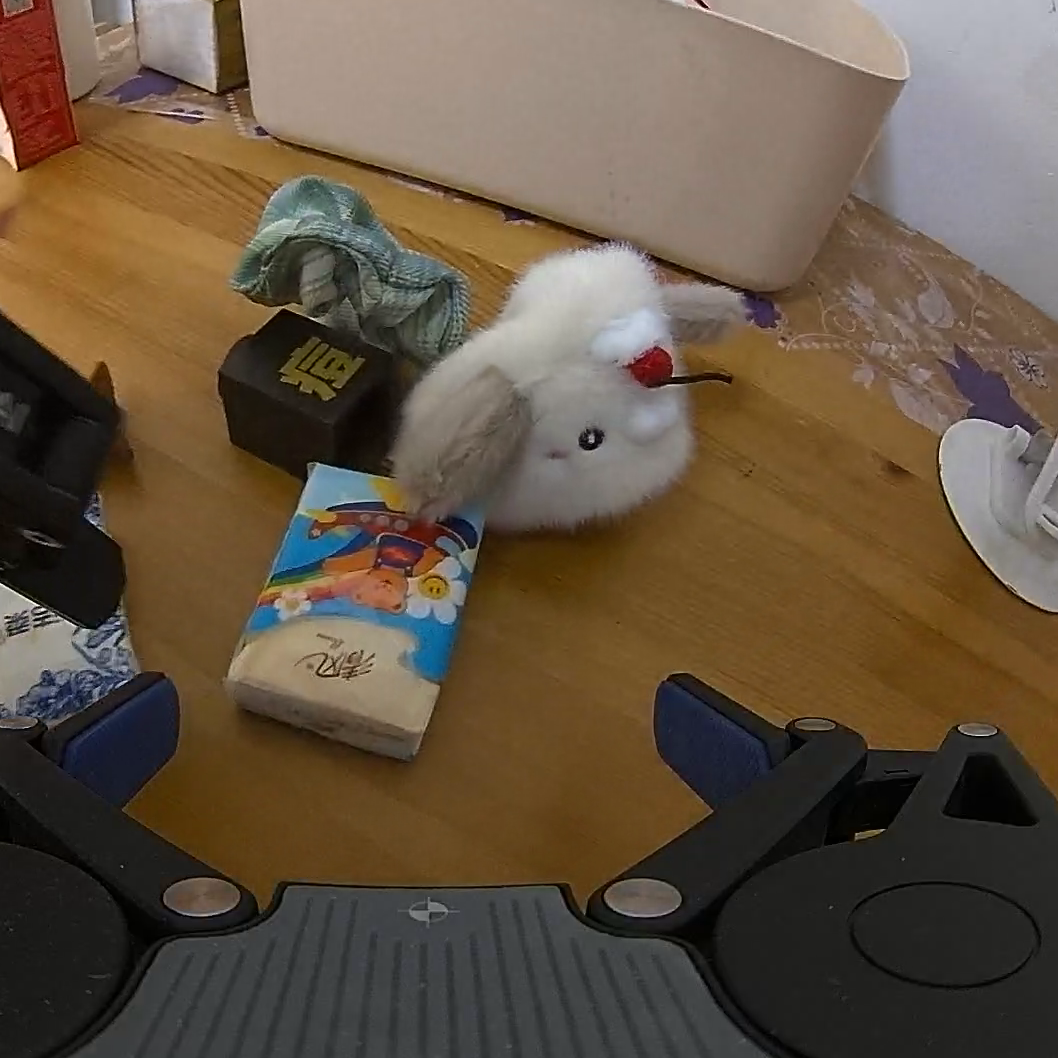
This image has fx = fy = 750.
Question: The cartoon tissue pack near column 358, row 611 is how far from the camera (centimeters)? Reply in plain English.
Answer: Looking through the camera, the cartoon tissue pack near column 358, row 611 is about 18.2 cm away.

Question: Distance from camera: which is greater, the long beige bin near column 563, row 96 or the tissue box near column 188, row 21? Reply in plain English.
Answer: Comparing how far the long beige bin near column 563, row 96 and the tissue box near column 188, row 21 are from the camera, the farther is the tissue box.

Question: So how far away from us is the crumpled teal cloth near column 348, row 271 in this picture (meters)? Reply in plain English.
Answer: From the lens, the crumpled teal cloth near column 348, row 271 is about 0.187 m away.

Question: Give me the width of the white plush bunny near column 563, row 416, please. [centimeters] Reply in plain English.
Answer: In reality, the white plush bunny near column 563, row 416 is 7.1 cm wide.

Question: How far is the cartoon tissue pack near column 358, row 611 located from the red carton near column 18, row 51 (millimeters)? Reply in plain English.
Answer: distance from the cartoon tissue pack near column 358, row 611 to the red carton near column 18, row 51 is roughly 320 mm

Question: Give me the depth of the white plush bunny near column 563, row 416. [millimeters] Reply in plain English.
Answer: Measured from the camera, the white plush bunny near column 563, row 416 is 179 mm away.

